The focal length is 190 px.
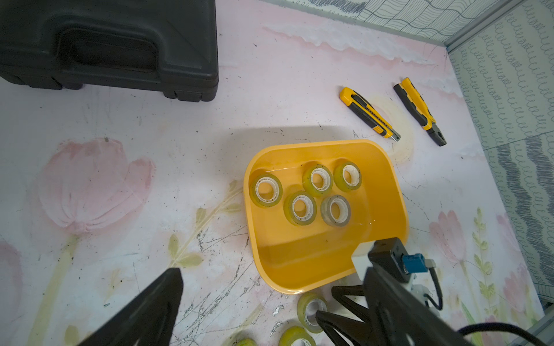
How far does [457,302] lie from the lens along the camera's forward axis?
36.9 cm

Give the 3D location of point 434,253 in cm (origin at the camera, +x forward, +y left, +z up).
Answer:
(37.9, -31.4, -15.5)

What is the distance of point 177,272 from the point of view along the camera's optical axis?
9.2 centimetres

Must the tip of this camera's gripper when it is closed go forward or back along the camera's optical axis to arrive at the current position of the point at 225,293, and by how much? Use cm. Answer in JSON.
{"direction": "forward", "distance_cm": 15.1}

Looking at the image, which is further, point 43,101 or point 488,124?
point 488,124

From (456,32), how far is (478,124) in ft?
0.913

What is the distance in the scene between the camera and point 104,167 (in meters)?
0.236

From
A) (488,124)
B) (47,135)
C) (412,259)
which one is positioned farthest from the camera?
(488,124)

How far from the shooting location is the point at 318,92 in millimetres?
380

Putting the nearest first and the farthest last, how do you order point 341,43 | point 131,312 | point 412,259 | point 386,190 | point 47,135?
point 131,312 → point 412,259 → point 47,135 → point 386,190 → point 341,43

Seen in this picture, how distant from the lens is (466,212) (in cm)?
44.1

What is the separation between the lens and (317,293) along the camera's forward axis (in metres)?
0.286

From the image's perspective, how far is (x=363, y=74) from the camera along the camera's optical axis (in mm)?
439

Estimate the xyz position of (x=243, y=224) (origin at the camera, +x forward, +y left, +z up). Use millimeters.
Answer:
(275, 43, -74)

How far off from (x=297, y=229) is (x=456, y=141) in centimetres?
49.8

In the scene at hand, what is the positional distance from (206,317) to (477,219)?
0.592m

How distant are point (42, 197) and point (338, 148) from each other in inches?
14.39

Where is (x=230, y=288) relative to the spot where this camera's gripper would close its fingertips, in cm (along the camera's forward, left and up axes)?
(15.5, 5.6, -9.4)

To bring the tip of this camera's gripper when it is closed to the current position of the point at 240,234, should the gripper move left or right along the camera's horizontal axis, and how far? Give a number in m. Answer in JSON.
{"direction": "left", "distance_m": 0.046}

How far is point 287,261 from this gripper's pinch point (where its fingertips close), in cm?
19.9

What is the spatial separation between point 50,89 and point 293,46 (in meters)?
0.373

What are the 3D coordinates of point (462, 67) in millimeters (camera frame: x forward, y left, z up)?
(616, -601, 302)

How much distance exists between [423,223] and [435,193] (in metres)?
0.083

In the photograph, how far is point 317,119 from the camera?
14.31 inches

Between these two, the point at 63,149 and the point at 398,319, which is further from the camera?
the point at 63,149

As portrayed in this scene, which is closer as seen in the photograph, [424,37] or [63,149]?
[63,149]

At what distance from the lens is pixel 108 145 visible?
24.3 centimetres
